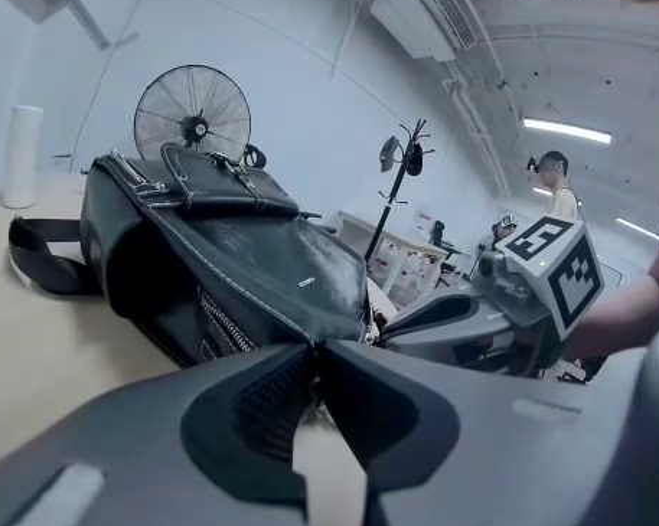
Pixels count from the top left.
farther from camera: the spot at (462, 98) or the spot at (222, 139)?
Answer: spot at (462, 98)
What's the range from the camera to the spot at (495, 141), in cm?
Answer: 302
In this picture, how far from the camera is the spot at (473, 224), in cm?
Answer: 478
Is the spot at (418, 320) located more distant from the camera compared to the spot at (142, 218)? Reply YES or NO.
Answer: YES
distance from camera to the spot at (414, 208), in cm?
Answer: 306
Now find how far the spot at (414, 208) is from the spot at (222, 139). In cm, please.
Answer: 273
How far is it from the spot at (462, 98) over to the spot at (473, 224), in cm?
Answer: 321
